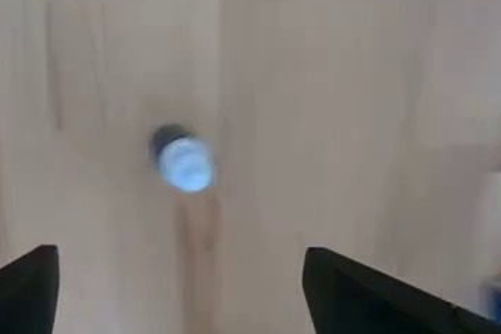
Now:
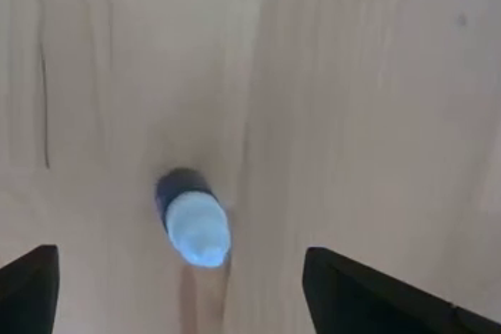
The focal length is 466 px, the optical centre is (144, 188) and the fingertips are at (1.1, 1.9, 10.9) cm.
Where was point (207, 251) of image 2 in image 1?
[194, 177]
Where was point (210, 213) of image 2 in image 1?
[196, 152]
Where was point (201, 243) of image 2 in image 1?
[189, 172]
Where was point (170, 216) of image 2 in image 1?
[163, 157]
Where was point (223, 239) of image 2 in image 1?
[208, 170]
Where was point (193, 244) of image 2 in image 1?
[182, 175]
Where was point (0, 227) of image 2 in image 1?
[26, 187]
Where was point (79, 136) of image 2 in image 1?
[84, 104]
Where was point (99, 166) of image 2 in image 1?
[102, 127]
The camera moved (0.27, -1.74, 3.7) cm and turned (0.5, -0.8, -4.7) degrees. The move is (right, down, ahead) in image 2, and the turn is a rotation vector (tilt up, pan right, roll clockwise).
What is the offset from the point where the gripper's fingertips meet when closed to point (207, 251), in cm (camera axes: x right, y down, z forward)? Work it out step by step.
Match in image 1: (194, 177)
Lens distortion: small
Corrected for the turn = (194, 177) rotated by (-0.5, 0.8, 4.7) degrees = (201, 185)
Shift in y = 185 − 251 = -66 px
Pixels from centre = 185 − 188 = -3 px
Depth = (focal length × move down − pixels from centre × move ahead) ÷ shift = (466 × (-1.74) − (-3) × 3.7) ÷ (-66) = (-810.84 − (-11.1)) ÷ (-66) = -799.74 ÷ (-66) = 12.1 cm
Right of the camera = (x − centre x) × depth ÷ focal length = (207 − 144) × 12.1 ÷ 466 = 1.6 cm
Down from the camera = (y − centre y) × depth ÷ focal length = (251 − 188) × 12.1 ÷ 466 = 1.6 cm
Offset = (right, down, depth) − fingertips = (1.6, 1.6, 12.1) − (1.1, 1.9, 10.9) = (0.5, -0.3, 1.2) cm
Between the fingers? maybe
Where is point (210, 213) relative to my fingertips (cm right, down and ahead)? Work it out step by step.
Match in image 1: (196, 152)
Lens distortion: small
Corrected for the turn = (196, 152) rotated by (-0.5, 0.8, 4.7) degrees = (205, 161)
Shift in y = 161 − 213 = -52 px
Pixels from centre = 161 − 188 = -27 px
Depth = (focal length × move down − pixels from centre × move ahead) ÷ shift = (466 × (-1.74) − (-27) × 3.7) ÷ (-52) = (-810.84 − (-99.9)) ÷ (-52) = -710.94 ÷ (-52) = 13.7 cm
Right of the camera = (x − centre x) × depth ÷ focal length = (210 − 144) × 13.7 ÷ 466 = 1.9 cm
Down from the camera = (y − centre y) × depth ÷ focal length = (213 − 188) × 13.7 ÷ 466 = 0.7 cm
Offset = (right, down, depth) − fingertips = (1.9, 0.7, 13.7) − (1.1, 1.9, 10.9) = (0.8, -1.2, 2.8) cm
Between the fingers? no
